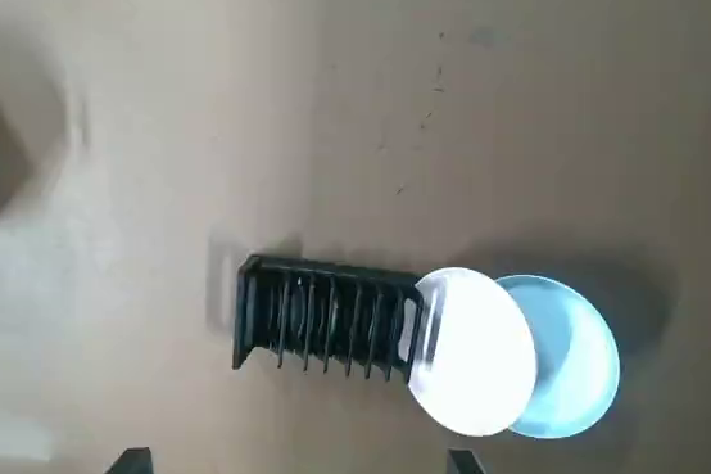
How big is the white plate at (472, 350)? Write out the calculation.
True size ≈ 17.8 cm
Opposite edges: (467, 434), (482, 274)
Apparent size = √((482 − 467)² + (434 − 274)²) = 161 px
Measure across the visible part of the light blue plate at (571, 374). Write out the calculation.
True size ≈ 17.0 cm
Opposite edges: (555, 280), (568, 435)
Apparent size = √((568 − 555)² + (435 − 280)²) = 156 px
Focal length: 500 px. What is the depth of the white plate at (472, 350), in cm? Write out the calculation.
Depth = focal length × true size / apparent size = 500 × 17.8 / 161 = 55.3 cm
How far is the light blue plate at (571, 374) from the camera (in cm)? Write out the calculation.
Depth = focal length × true size / apparent size = 500 × 17.0 / 156 = 54.5 cm
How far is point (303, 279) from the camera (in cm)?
58.9
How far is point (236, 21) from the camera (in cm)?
54.1
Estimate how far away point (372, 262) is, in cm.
60.9
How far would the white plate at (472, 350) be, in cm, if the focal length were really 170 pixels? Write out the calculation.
Depth = focal length × true size / apparent size = 170 × 17.8 / 161 = 18.8 cm
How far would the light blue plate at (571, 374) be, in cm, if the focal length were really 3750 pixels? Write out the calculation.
Depth = focal length × true size / apparent size = 3750 × 17.0 / 156 = 408.7 cm
